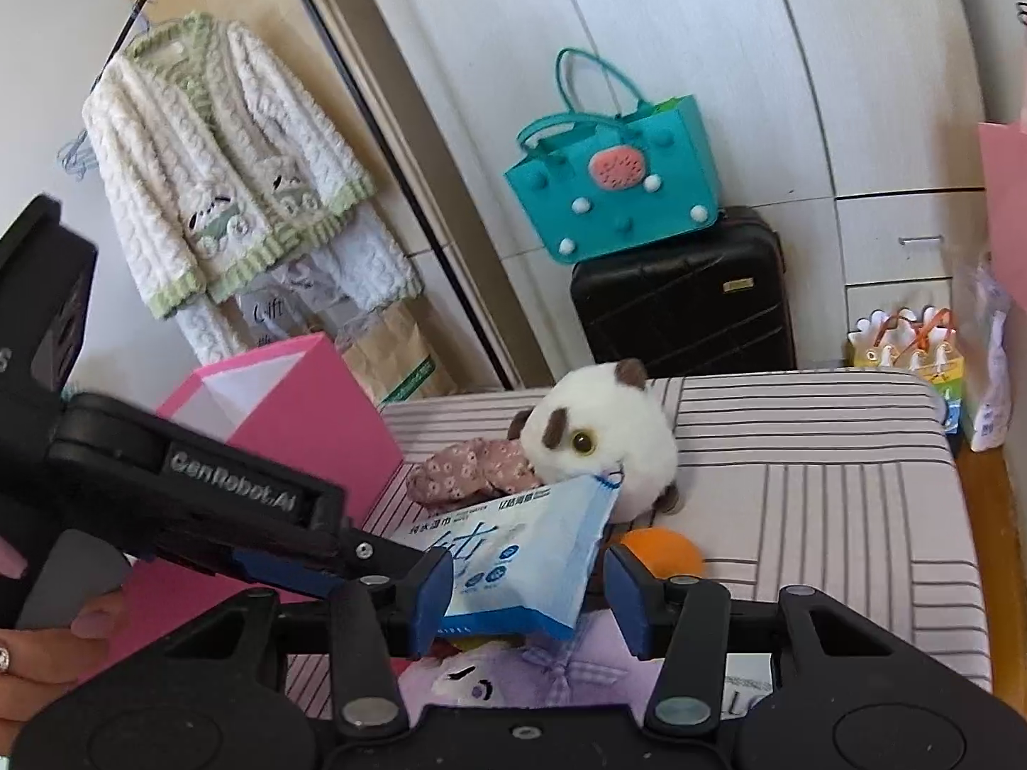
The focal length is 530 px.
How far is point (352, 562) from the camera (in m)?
0.161
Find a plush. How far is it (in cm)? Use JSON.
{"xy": [603, 424], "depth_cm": 22.2}
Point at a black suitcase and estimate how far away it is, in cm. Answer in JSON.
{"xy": [698, 302], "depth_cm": 78.9}
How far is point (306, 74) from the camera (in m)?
0.964
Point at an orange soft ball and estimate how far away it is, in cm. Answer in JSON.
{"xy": [666, 551], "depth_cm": 19.9}
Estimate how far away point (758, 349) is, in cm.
81.6
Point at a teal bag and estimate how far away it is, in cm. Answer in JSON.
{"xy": [611, 183], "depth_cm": 72.6}
